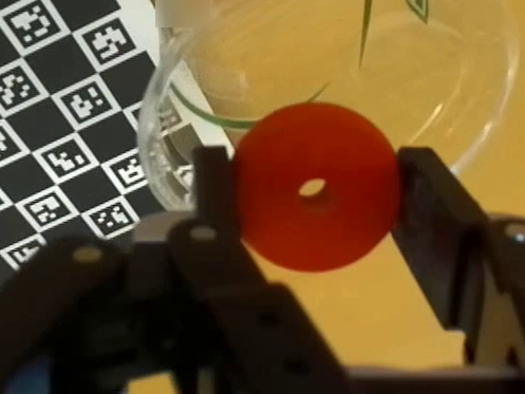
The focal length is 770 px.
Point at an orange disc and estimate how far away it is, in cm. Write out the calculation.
Position in the image: (320, 229)
Opposite edges: (314, 102), (322, 272)
Size in the image = √((322 - 314)² + (272 - 102)²) = 170 px
Physical size ≈ 3.7 cm
Depth = focal length × physical size / size in the image = 770 × 3.7 / 170 = 16.8 cm
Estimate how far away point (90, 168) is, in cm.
31.2
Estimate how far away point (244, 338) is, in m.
0.093
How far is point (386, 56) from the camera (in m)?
0.307
